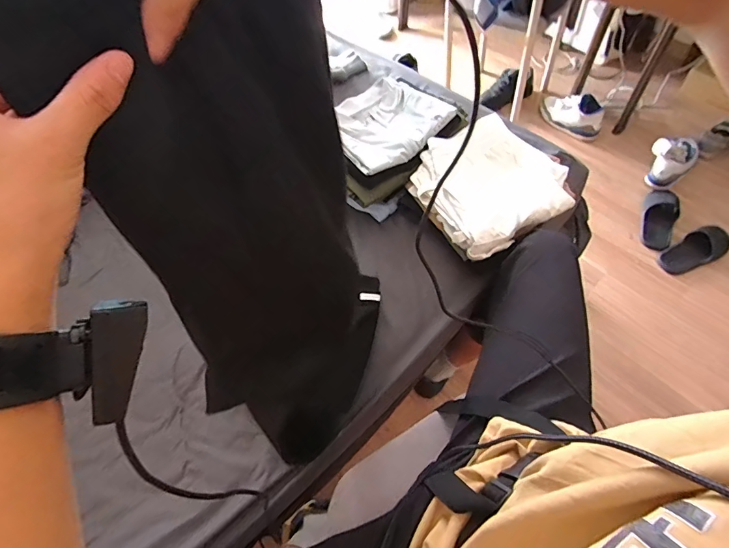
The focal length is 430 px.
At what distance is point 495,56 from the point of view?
74.53 inches

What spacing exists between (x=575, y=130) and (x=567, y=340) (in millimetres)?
1206

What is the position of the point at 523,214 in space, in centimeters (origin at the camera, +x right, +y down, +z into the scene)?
(34.0, -12.8, 88.8)

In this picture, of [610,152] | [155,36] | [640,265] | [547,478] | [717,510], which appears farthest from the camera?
[610,152]

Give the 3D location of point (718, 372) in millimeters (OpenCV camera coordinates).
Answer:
(952, 264, 1112)

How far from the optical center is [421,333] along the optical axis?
2.764 ft

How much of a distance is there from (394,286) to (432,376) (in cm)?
36.2

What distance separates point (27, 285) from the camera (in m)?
0.23

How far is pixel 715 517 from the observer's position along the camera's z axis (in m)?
0.21

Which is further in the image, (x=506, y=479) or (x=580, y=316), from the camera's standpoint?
(x=580, y=316)

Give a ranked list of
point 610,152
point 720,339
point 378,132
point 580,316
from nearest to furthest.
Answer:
1. point 580,316
2. point 378,132
3. point 720,339
4. point 610,152

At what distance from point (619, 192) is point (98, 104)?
1644 millimetres

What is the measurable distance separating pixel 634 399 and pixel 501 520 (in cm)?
97.4

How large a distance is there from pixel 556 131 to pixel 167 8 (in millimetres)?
1697

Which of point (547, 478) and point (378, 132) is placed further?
point (378, 132)

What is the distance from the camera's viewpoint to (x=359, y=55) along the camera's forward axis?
4.298 ft

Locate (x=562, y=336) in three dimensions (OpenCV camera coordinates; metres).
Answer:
(0.340, 0.106, 0.719)

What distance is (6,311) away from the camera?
223 mm

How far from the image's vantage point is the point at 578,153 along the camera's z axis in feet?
5.35

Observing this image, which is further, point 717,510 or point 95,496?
point 95,496

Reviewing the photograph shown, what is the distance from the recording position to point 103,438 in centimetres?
80.3

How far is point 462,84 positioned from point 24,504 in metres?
2.15

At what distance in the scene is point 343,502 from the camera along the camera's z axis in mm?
728
